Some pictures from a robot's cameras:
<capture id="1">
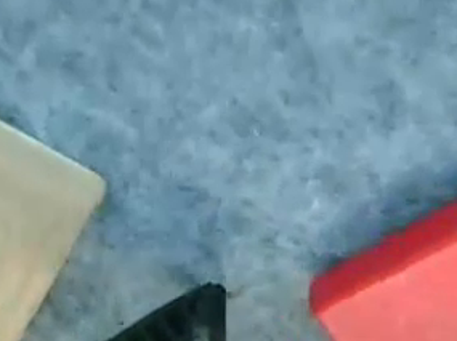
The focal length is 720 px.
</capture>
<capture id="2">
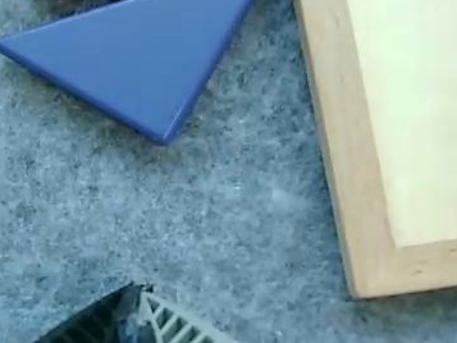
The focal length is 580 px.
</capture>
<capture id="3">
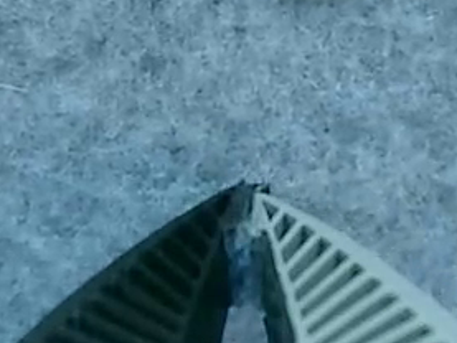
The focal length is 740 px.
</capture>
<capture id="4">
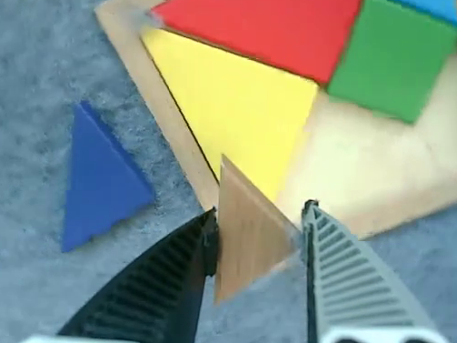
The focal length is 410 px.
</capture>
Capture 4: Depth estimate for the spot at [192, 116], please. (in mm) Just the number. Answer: 151
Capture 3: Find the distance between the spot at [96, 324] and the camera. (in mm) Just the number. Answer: 98
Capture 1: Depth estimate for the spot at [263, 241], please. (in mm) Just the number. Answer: 118
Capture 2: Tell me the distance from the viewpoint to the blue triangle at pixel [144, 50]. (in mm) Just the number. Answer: 128
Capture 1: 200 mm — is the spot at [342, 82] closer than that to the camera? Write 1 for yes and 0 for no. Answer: 1
